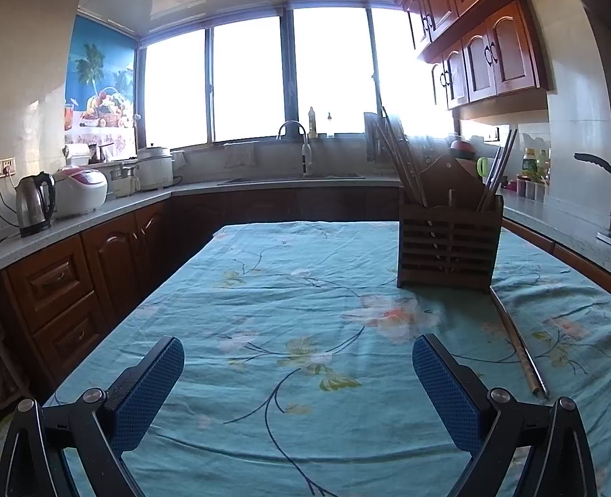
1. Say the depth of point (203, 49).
About 1814 mm
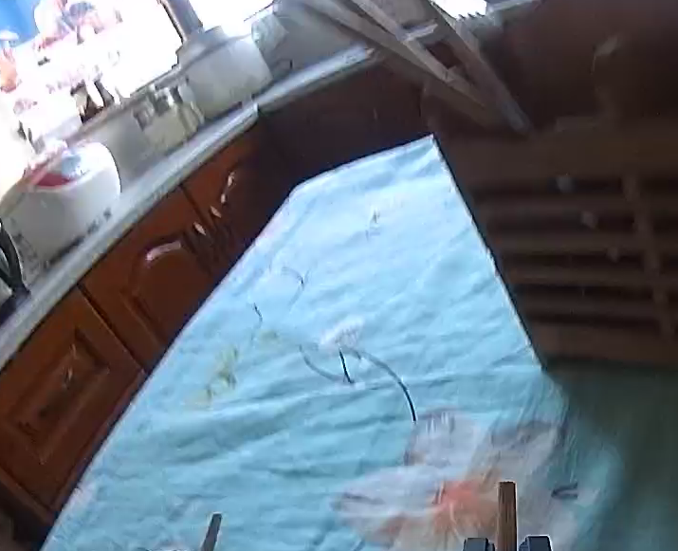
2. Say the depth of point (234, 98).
About 1886 mm
